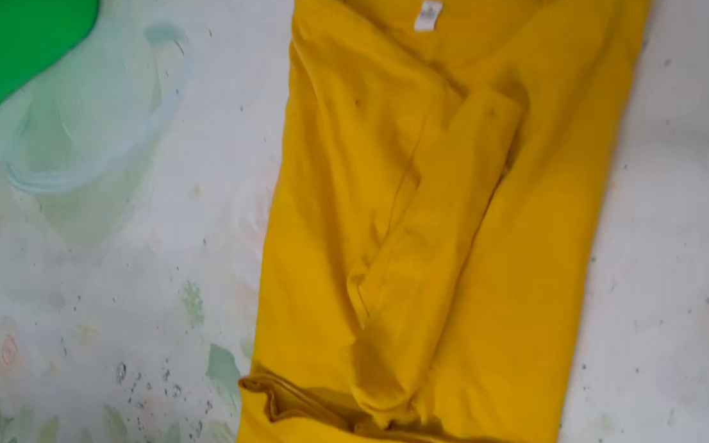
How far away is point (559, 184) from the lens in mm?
216

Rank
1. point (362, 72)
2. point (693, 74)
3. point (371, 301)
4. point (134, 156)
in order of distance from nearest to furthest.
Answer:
point (693, 74)
point (371, 301)
point (362, 72)
point (134, 156)

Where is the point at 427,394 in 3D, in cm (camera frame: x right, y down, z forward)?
(4.4, 9.7, 24.1)

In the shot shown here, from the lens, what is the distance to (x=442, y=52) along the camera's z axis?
10.80 inches

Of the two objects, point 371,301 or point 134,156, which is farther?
point 134,156

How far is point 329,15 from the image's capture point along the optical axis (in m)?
0.298

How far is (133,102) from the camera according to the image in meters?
0.422

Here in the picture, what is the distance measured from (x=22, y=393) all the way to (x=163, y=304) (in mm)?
230

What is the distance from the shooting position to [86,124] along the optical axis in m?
0.454

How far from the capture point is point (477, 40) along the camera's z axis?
0.861ft

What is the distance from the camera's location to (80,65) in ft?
1.538

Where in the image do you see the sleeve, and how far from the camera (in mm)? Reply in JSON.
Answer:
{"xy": [415, 267], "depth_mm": 240}

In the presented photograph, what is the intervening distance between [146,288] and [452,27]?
1.003 ft

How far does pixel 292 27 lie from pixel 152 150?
6.62 inches

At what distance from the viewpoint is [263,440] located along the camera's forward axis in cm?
29.5

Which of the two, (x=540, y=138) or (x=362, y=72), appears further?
(x=362, y=72)

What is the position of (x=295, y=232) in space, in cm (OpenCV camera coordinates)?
(-3.6, 0.9, 29.3)

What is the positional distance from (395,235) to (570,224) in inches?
3.86
